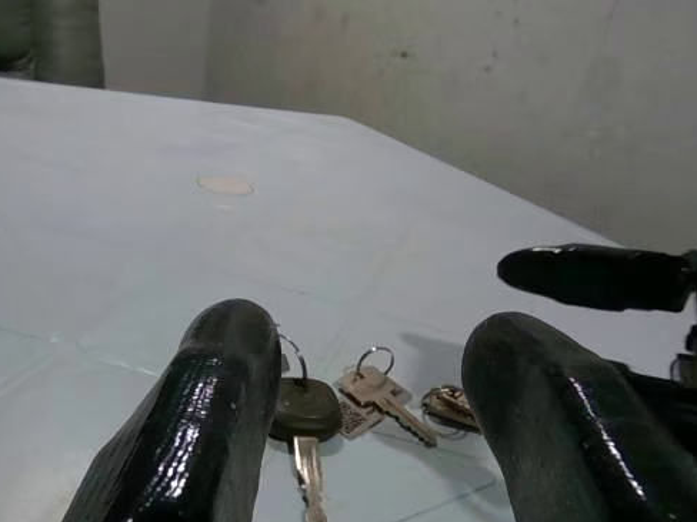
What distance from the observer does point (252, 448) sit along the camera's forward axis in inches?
2.94

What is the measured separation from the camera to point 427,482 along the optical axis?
0.223 meters

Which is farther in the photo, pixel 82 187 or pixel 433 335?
pixel 82 187

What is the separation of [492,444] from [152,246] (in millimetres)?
311

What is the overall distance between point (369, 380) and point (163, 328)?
0.341 feet

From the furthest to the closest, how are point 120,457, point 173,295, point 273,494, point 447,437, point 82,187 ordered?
point 82,187 → point 173,295 → point 447,437 → point 273,494 → point 120,457

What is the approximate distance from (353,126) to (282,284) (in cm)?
60.8

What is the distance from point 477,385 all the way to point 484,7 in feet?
3.136

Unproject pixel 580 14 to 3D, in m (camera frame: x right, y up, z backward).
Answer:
(0.333, 0.354, -0.843)

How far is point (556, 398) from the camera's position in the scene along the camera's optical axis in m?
0.072

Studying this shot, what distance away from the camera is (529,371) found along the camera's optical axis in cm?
8.1

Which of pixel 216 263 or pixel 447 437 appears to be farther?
pixel 216 263

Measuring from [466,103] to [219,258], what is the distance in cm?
70.6

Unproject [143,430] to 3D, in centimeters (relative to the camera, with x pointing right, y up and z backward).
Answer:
(-2.3, -1.9, -6.3)

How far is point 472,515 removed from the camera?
0.213 metres

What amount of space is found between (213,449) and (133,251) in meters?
0.316

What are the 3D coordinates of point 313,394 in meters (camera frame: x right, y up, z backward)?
(-0.015, -0.057, -0.243)

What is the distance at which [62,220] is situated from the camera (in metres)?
0.372

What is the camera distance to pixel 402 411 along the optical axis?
0.258 meters

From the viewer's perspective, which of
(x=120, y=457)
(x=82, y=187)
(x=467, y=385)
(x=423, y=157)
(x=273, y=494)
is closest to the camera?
(x=120, y=457)

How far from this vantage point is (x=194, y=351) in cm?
7.4

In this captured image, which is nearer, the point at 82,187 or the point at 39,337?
the point at 39,337

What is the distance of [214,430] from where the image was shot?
0.063 m
